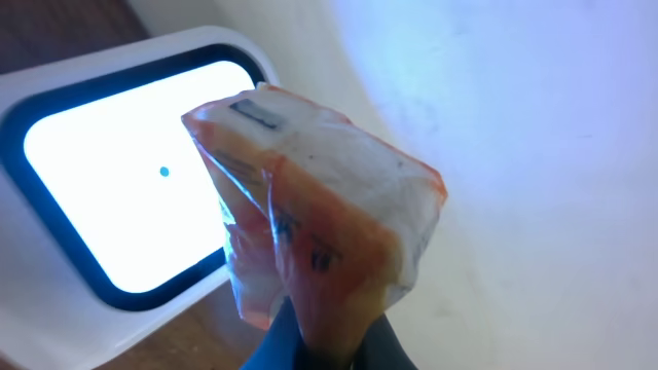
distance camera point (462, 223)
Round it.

18 cm

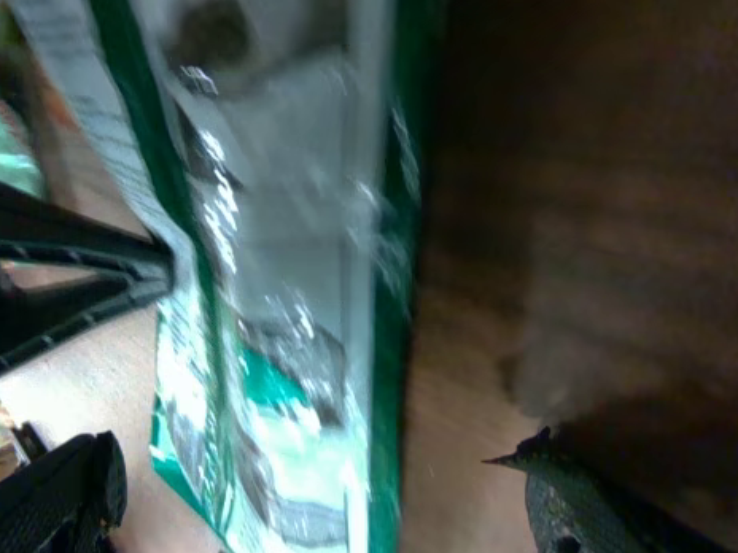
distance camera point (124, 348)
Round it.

26 cm

